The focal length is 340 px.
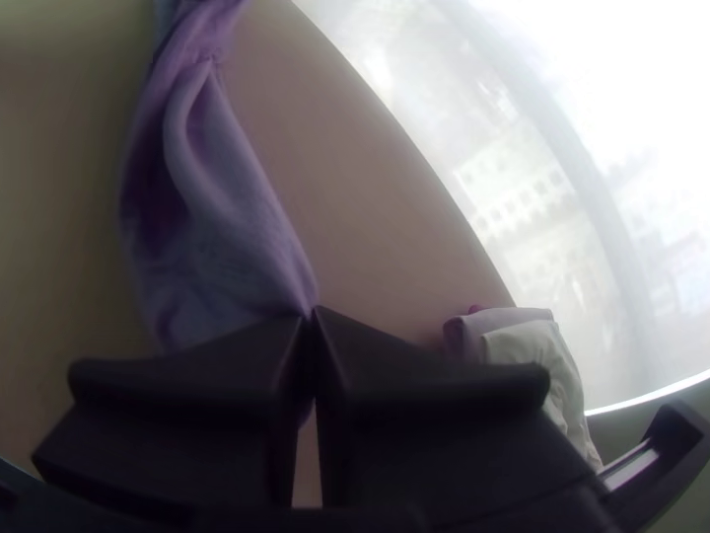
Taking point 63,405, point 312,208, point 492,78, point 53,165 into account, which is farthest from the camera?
point 492,78

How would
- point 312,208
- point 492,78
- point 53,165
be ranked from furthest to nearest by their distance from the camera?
1. point 492,78
2. point 312,208
3. point 53,165

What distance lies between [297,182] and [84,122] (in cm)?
23.4

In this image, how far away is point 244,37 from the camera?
38.3 centimetres

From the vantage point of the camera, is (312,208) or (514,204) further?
(514,204)

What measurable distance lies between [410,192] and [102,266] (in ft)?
1.231

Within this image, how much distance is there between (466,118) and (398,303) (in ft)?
1.572

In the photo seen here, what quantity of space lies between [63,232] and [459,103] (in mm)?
708

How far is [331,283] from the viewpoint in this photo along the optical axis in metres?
0.327

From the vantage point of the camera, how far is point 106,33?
10.14 inches

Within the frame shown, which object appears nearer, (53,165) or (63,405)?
(63,405)

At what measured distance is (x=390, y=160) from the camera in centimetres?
45.0

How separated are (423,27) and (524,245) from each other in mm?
518

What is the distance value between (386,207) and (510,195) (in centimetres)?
38.4

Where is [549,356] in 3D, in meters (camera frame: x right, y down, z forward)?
(0.209, 0.101, 0.311)

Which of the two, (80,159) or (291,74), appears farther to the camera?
(291,74)

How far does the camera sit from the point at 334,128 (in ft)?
1.348

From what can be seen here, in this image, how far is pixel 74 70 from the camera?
223mm

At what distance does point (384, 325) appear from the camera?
347 mm

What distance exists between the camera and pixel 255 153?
328 millimetres

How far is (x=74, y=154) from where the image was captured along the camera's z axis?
0.696 feet

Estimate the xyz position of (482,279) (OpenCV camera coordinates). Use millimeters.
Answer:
(189, 23, 477)

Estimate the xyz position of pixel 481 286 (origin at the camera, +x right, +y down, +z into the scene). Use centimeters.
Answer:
(18.4, 3.2, 47.0)
